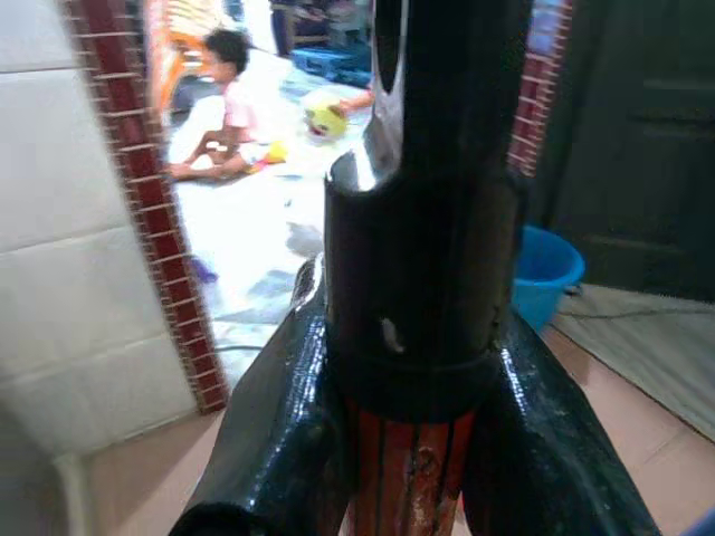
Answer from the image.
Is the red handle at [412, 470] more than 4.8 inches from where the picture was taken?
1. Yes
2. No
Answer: 2
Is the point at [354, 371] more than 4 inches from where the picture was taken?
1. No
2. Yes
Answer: 1
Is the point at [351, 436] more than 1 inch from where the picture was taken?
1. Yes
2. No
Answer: 1
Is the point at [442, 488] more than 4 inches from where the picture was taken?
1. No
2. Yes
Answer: 1
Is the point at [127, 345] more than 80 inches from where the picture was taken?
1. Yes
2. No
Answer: 2
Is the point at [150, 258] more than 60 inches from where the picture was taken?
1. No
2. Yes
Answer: 1
